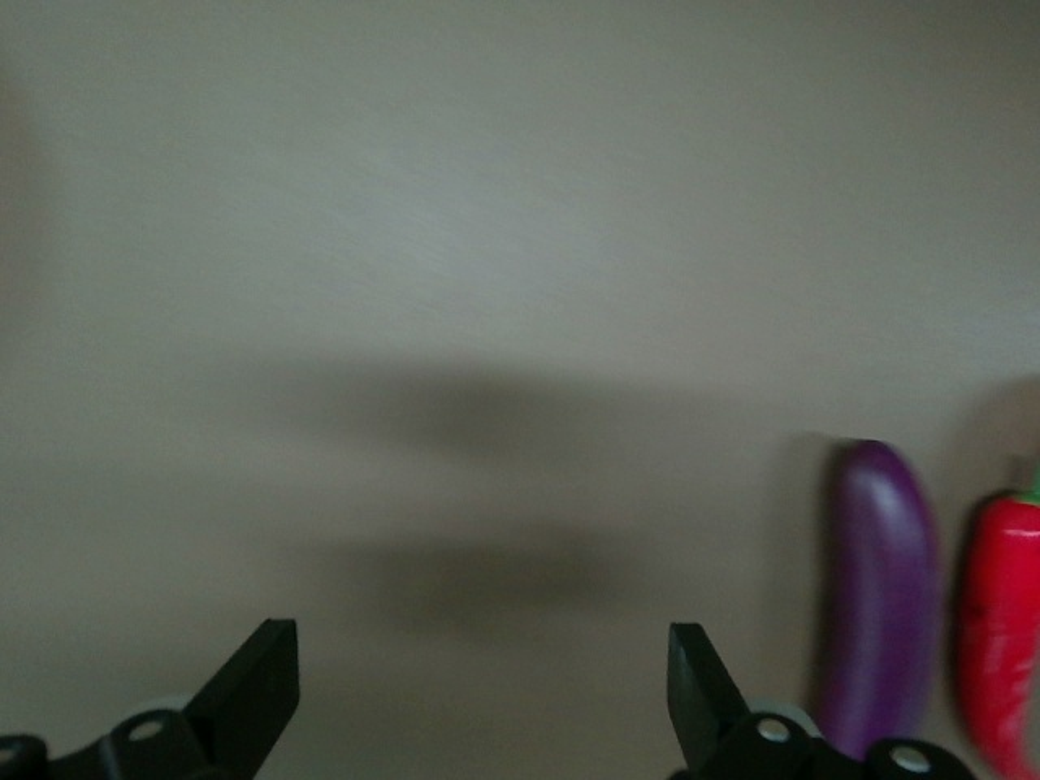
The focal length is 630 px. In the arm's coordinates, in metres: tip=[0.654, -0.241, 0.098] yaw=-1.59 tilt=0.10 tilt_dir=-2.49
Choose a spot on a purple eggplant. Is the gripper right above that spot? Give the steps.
Purple eggplant: at (883, 556)
Spot straight below the gripper: (485, 503)
Gap right in the picture ≈ 0.159 m
Gap up in the picture ≈ -0.020 m
Picture right, in the arm's axes = (cos(yaw), sin(yaw)) = (cos(-1.59), sin(-1.59)) = (-0.019, -1.000)
Picture up, in the arm's axes = (-sin(yaw), cos(yaw)) = (1.000, -0.019)
Move = gap right · picture right + gap up · picture up = 0.159 · (-0.019, -1.000) + (-0.020) · (1.000, -0.019) = (-0.023, -0.159) m
Goal = tip + move = (0.654, -0.241) + (-0.023, -0.159) = (0.631, -0.400) m
Distance to move = √((-0.023)² + (-0.159)²) = 0.161 m
Lined up (within 0.02 m)? 0.161 ≥ 0.02, so no
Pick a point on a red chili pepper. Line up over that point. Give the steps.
Red chili pepper: at (998, 613)
Spot straight below the gripper: (485, 503)
Gap right in the picture ≈ 0.218 m
Gap up in the picture ≈ -0.052 m
Picture right, in the arm's axes = (cos(yaw), sin(yaw)) = (cos(-1.59), sin(-1.59)) = (-0.019, -1.000)
Picture up, in the arm's axes = (-sin(yaw), cos(yaw)) = (1.000, -0.019)
Move = gap right · picture right + gap up · picture up = 0.218 · (-0.019, -1.000) + (-0.052) · (1.000, -0.019) = (-0.056, -0.217) m
Goal = tip + move = (0.654, -0.241) + (-0.056, -0.217) = (0.598, -0.458) m
Distance to move = √((-0.056)² + (-0.217)²) = 0.224 m
Lined up to begin with (within 0.02 m)? 0.224 ≥ 0.02, so no
